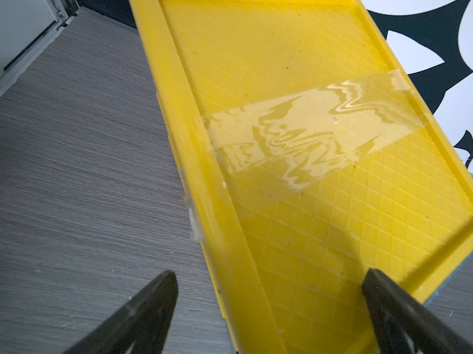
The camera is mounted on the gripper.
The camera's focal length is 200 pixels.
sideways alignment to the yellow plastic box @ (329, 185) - Right by 3.4cm.
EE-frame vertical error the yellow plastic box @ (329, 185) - Up by 3.3cm.
